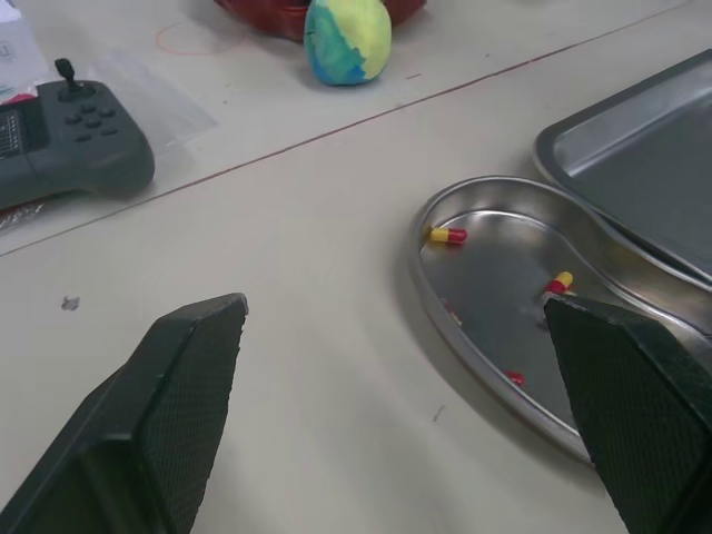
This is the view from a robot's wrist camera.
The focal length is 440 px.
**What is the distance between the camera and the spot at 675,23, in cm? Just the number.**
45.4

**Depth reading at the spot at 188,150, in cm? Just the number.**
28.8

**I'd like to know how much farther the spot at 156,31 is than the spot at 368,184 from where the camera is. (Unit: cm) Just the number.**
14.8

**How far back from the lens is the spot at 569,372, in cm? Just the number.**
9.0

**From this vantage point, how far off is the spot at 336,42, in cm? Just the number.**
31.6

